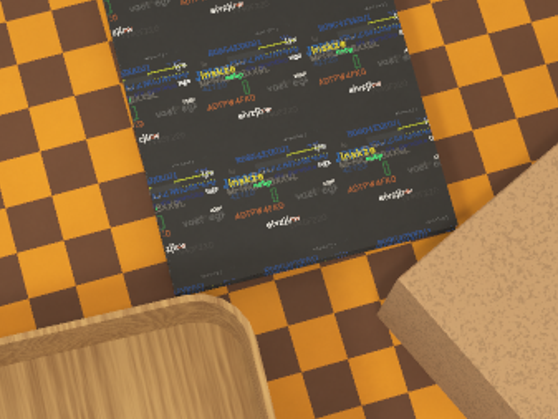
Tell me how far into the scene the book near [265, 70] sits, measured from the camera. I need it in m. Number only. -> 0.768
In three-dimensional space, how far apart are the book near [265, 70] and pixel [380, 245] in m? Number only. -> 0.102
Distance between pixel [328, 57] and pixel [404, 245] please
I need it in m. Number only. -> 0.099
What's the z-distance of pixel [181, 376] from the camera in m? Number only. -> 0.738
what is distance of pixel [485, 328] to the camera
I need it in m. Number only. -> 0.661
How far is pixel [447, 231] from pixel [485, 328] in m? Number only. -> 0.109
